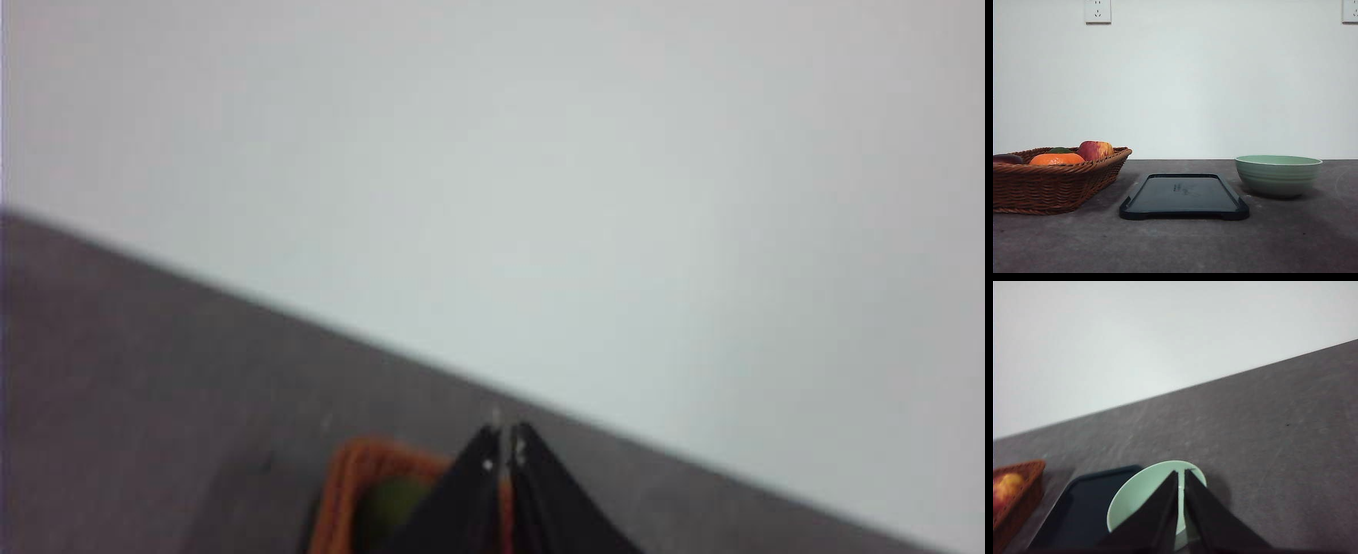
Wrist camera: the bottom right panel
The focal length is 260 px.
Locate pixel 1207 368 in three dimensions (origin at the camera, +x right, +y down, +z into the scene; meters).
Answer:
(0.077, -0.138, 0.729)

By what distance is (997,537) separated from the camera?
408mm

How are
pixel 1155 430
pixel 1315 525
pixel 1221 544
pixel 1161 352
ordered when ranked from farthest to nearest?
pixel 1161 352 → pixel 1155 430 → pixel 1315 525 → pixel 1221 544

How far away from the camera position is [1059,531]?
419mm

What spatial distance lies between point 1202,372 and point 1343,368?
13.40 inches

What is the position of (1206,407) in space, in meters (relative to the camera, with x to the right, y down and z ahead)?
(0.064, -0.021, 0.614)

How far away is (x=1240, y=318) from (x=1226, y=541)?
664mm

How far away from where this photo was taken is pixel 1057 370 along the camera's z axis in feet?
2.567

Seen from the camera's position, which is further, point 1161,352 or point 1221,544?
point 1161,352

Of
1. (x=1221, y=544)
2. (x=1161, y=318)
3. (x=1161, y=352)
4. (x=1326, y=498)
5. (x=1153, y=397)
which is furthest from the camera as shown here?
(x=1153, y=397)

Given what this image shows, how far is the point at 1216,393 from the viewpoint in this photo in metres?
0.662

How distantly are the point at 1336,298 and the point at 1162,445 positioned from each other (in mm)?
535

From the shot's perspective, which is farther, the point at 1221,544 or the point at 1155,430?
the point at 1155,430

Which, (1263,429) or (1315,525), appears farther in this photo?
(1263,429)

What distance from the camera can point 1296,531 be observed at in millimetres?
294

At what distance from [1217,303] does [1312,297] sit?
8.85 inches

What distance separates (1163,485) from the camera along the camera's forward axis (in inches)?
4.22

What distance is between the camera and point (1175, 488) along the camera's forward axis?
0.344 feet

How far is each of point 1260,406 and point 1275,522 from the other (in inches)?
10.95

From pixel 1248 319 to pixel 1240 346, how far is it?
0.070 meters

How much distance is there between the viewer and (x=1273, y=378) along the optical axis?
0.626 m

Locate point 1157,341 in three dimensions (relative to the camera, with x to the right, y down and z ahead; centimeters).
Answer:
(-6.3, -20.5, 70.6)

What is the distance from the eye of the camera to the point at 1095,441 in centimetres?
66.5
